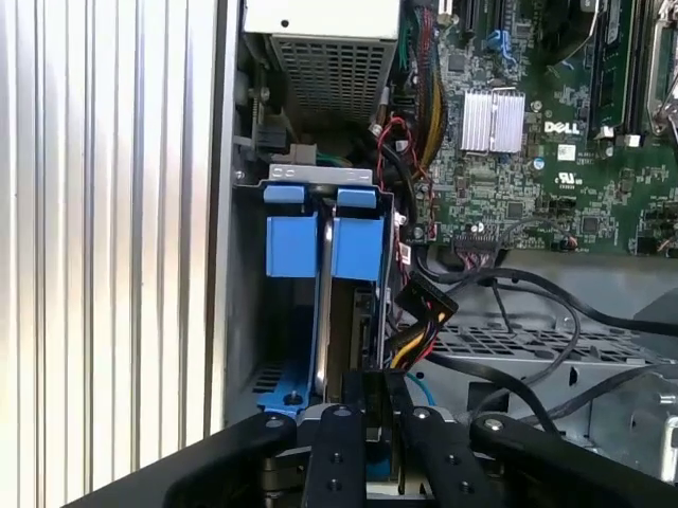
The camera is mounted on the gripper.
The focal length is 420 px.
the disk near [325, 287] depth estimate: 7.4 in
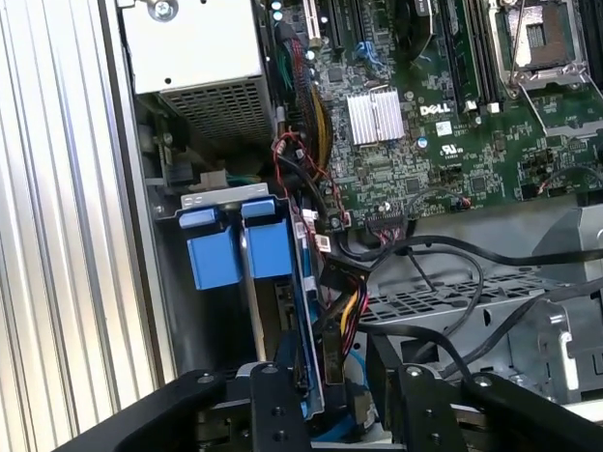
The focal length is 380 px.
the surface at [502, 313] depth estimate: 9.9 in
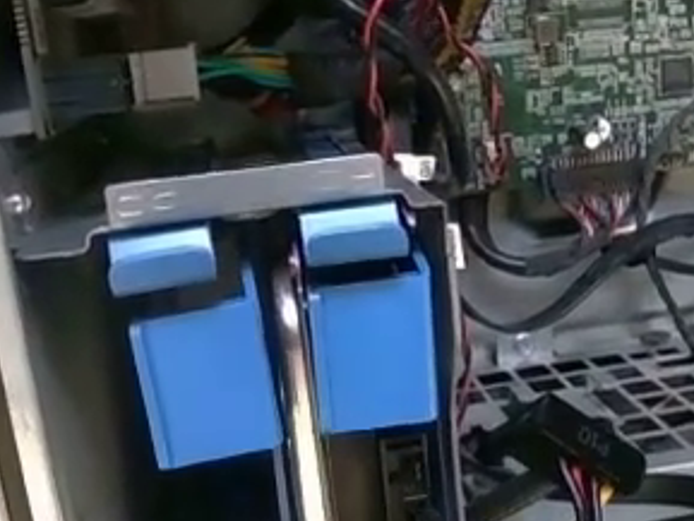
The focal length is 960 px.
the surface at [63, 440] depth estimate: 6.1 in
